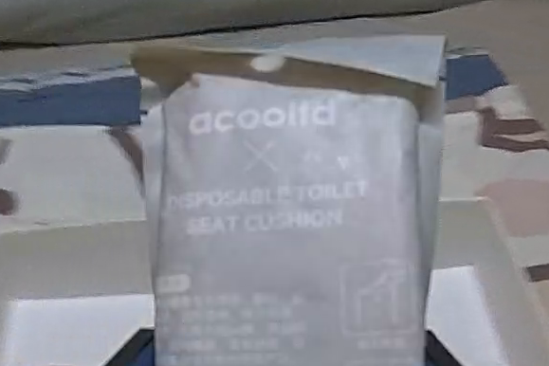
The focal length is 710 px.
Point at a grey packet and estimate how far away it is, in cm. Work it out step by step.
Location: (294, 165)
Opposite edges: (154, 291), (426, 283)
Span in the image = √((426 − 154)² + (291 − 283)²) = 272 px
Physical span ≈ 4.8 cm
Depth = focal length × physical span ÷ span in the image = 710 × 4.8 ÷ 272 = 12.5 cm
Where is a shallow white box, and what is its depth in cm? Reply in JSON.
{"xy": [51, 298], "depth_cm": 37.5}
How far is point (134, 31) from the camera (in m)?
0.61
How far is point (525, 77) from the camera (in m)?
0.56
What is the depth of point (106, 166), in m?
0.44
